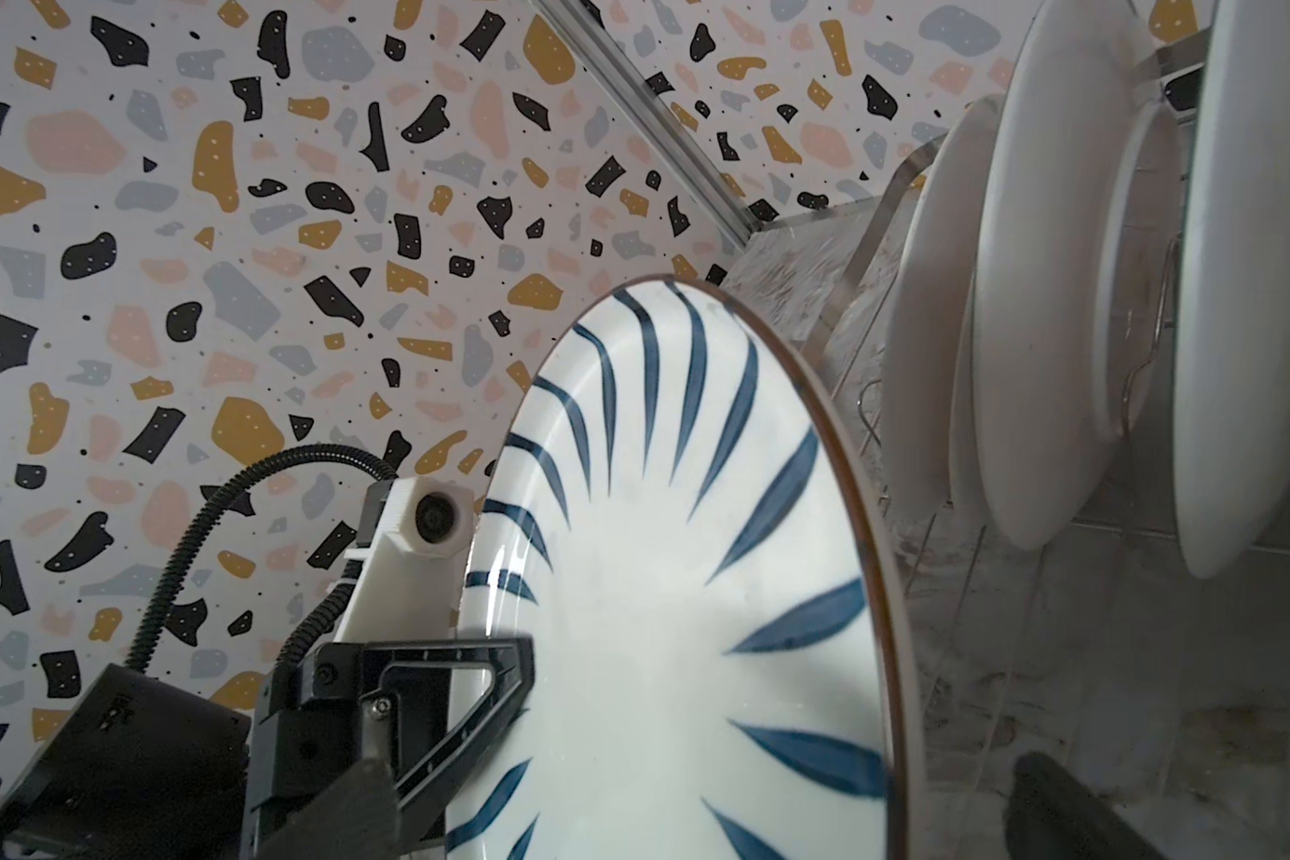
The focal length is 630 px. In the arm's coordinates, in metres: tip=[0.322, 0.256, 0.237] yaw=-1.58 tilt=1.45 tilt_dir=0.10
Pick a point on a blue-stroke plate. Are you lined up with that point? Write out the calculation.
Blue-stroke plate: at (683, 822)
Spot straight below the gripper: (809, 858)
Gap right in the image ≈ -0.036 m
Gap up in the image ≈ 0.019 m
Image right, in the arm's axes = (cos(yaw), sin(yaw)) = (cos(-1.58), sin(-1.58)) = (-0.009, -1.000)
Image up, in the arm's axes = (-sin(yaw), cos(yaw)) = (1.000, -0.009)
Move = gap right × image right + gap up × image up = -0.036 × (-0.009, -1.000) + 0.019 × (1.000, -0.009) = (0.019, 0.036) m
New position = tip + move = (0.322, 0.256) + (0.019, 0.036) = (0.341, 0.292) m
Distance to move = √(0.019² + 0.036²) = 0.041 m
Lined up (within 0.02 m)? 0.041 ≥ 0.02, so no
